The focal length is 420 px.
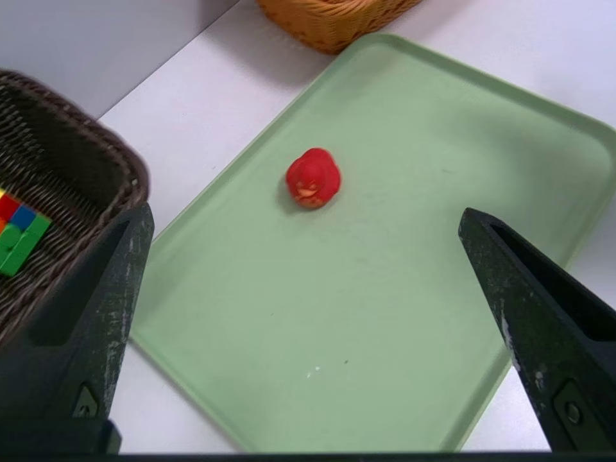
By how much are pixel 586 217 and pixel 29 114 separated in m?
0.450

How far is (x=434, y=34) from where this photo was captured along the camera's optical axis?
44.5 centimetres

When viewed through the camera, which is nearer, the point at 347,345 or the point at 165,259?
the point at 347,345

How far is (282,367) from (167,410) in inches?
3.44

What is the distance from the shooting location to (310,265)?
1.083 ft

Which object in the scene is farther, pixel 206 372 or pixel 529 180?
pixel 529 180

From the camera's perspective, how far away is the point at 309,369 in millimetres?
295

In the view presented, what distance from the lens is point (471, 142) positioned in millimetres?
376

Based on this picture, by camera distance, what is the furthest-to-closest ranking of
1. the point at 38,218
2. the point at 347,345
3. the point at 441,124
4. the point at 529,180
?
the point at 441,124 → the point at 529,180 → the point at 38,218 → the point at 347,345

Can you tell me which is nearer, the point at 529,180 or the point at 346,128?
the point at 529,180

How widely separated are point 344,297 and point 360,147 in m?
0.142

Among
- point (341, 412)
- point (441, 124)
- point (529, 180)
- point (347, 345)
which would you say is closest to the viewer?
point (341, 412)

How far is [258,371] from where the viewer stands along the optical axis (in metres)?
0.295

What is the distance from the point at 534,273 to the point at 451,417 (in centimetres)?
21.6

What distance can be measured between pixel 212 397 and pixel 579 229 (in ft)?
1.004

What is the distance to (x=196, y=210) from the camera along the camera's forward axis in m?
0.353

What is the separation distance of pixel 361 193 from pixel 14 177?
31.4 cm

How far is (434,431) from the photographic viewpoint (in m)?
0.275

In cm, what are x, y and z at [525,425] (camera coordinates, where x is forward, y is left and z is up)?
(27.7, -14.0, -12.6)

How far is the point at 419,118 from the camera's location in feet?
1.286

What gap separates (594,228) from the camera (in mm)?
332

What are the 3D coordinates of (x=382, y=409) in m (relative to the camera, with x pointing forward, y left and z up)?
(0.281, -0.049, -0.120)

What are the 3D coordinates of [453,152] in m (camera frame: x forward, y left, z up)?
(0.373, -0.126, 0.069)
